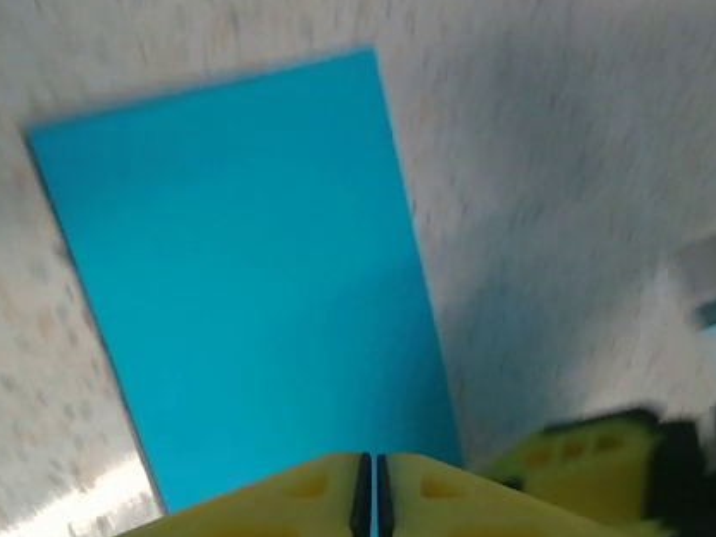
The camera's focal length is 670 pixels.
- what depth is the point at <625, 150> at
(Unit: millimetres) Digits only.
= 291
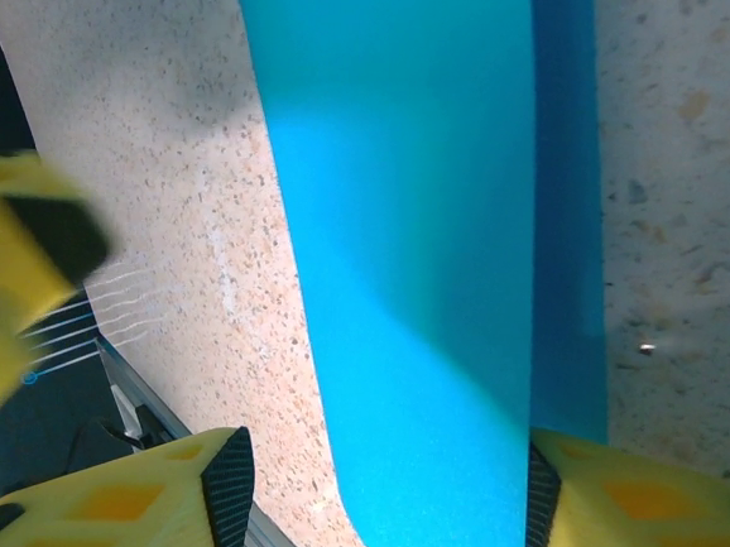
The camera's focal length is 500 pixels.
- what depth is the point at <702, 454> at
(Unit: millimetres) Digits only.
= 78
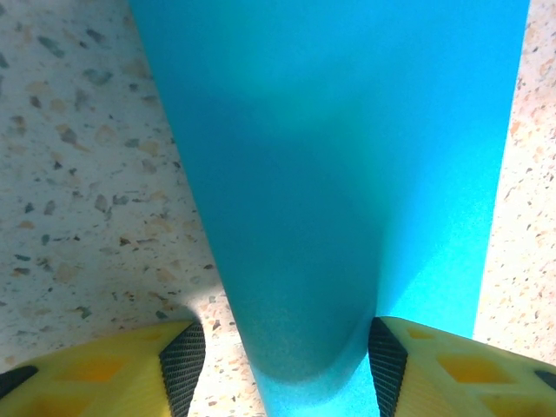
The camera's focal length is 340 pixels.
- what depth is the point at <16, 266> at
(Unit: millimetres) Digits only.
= 67
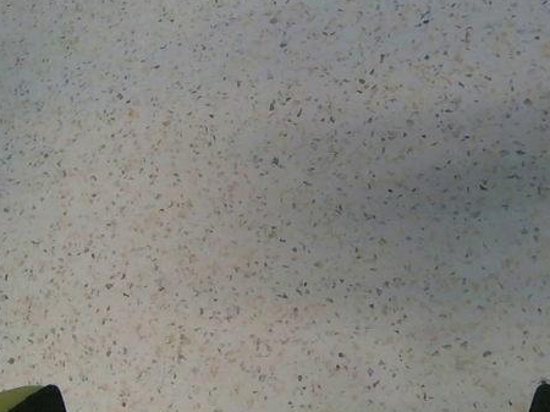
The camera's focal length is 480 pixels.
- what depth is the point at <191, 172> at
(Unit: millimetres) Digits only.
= 260
